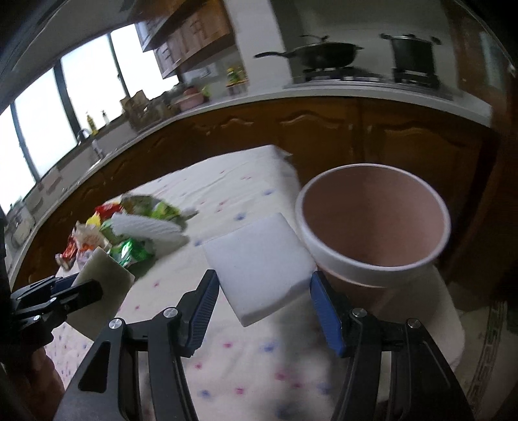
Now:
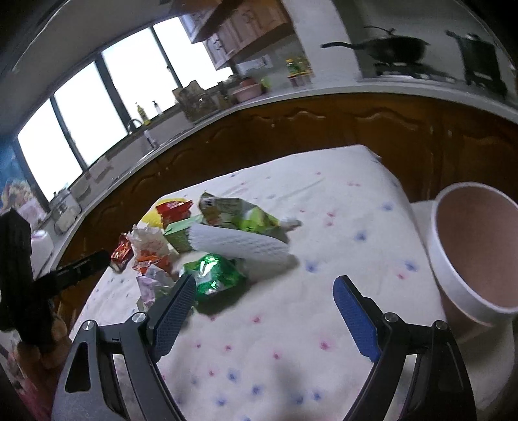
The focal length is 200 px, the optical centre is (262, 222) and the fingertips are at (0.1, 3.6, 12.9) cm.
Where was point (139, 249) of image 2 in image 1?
[81, 243]
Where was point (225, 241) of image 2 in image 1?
[133, 224]
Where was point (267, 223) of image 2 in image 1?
[169, 212]
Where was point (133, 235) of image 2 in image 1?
[76, 231]
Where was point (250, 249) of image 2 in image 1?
[150, 229]
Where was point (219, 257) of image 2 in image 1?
[132, 239]
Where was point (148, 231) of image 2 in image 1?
[87, 227]
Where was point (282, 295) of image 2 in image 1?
[175, 265]
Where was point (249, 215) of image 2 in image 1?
[156, 208]
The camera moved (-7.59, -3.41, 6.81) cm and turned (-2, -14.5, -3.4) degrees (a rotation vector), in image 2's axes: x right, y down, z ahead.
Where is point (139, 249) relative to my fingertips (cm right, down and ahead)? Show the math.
Match in image 1: (81, 243)
Lens distortion: large, but it mostly cancels out here
Corrected for the turn = (81, 243) rotated by (2, 14.5, 3.4) degrees = (157, 225)
Parallax in y = 225 − 249 = -24 px
Pixels from centre = 225 − 222 = 3 px
Depth = (focal length × move down − pixels from centre × move ahead) ÷ parallax = (200 × (-3.41) − 3 × 6.81) ÷ (-24) = (-682 − 20.43) ÷ (-24) = -702.43 ÷ (-24) = 29.3 cm
Right of the camera ≈ -21.1 cm
Down from the camera ≈ 4.6 cm
Offset = (right, down, depth) − fingertips = (-21.1, 4.6, 29.3) − (0.1, 3.6, 12.9) = (-21.2, 1.0, 16.4) cm
Between the fingers? no
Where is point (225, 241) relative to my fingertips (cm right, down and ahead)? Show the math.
Match in image 1: (133, 224)
Lens distortion: too large to triangulate
Estimated depth ≈ 20.2 cm
Right of the camera = (x − centre x) × depth ÷ focal length = (225 − 262) × 20.2 ÷ 200 = -3.7 cm
Down from the camera = (y − centre y) × depth ÷ focal length = (241 − 222) × 20.2 ÷ 200 = 1.9 cm
Offset = (right, down, depth) − fingertips = (-3.7, 1.9, 20.2) − (0.1, 3.6, 12.9) = (-3.8, -1.7, 7.3) cm
Between the fingers? no
